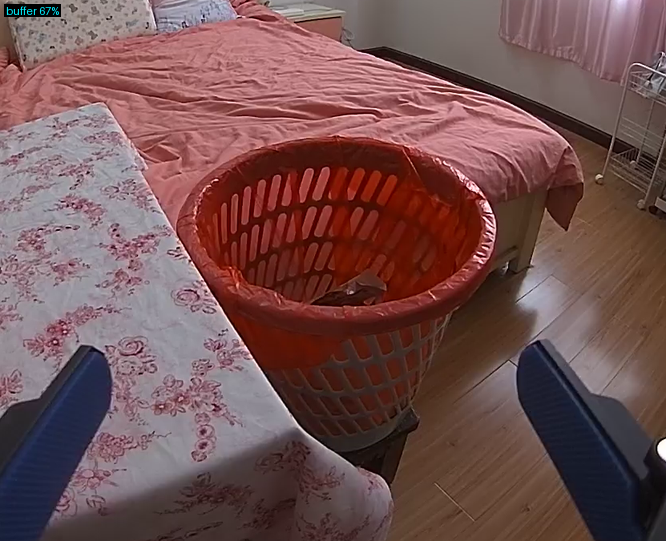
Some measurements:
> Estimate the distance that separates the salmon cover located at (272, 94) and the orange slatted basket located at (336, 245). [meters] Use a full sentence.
The vector from the salmon cover located at (272, 94) to the orange slatted basket located at (336, 245) has a length of 0.93 metres.
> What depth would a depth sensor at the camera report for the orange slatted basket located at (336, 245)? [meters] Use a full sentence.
Seen from the camera, the orange slatted basket located at (336, 245) lies at a depth of 0.60 metres.
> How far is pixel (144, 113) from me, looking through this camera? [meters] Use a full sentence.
Pixel (144, 113) is at a depth of 1.27 metres.
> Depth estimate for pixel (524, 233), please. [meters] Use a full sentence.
Pixel (524, 233) sits 1.41 metres from the camera.
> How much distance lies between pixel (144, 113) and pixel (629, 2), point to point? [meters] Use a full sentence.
The estimated distance from pixel (629, 2) to pixel (144, 113) is 2.13 metres.
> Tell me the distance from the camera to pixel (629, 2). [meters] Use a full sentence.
In camera coordinates, pixel (629, 2) has a depth of 1.73 metres.
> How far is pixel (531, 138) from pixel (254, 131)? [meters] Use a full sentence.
Taking depth into account, pixel (531, 138) and pixel (254, 131) are 0.71 metres apart.
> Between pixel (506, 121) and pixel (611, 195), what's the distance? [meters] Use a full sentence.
The 3D distance between pixel (506, 121) and pixel (611, 195) comes to 0.99 metres.
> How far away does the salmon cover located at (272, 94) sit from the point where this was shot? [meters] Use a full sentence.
From the lens, the salmon cover located at (272, 94) is about 1.37 metres away.
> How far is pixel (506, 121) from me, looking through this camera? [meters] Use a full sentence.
From the look of it, pixel (506, 121) is 1.22 metres from the camera.
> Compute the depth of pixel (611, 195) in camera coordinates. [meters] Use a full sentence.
The estimated depth of pixel (611, 195) from the camera is 1.87 metres.
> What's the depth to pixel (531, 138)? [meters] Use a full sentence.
The distance from the camera to pixel (531, 138) comes out to 1.17 metres.
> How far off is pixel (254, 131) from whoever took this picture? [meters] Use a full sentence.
Pixel (254, 131) has a depth from the camera of 1.15 metres.
